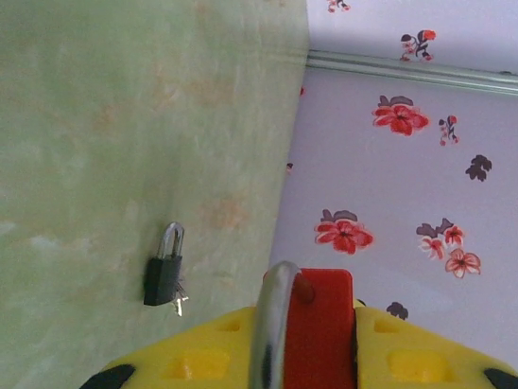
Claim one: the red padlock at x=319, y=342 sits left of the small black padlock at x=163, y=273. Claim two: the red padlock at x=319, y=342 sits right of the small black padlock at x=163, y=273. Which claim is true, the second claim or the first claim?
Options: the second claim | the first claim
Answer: the second claim
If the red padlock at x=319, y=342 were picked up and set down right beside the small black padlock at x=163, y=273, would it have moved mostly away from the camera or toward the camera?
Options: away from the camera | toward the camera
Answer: away from the camera
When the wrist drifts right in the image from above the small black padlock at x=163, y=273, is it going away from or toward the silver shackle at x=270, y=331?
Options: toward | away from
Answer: toward
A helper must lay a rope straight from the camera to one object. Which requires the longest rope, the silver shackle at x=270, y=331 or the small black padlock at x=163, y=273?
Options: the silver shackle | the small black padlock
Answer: the small black padlock
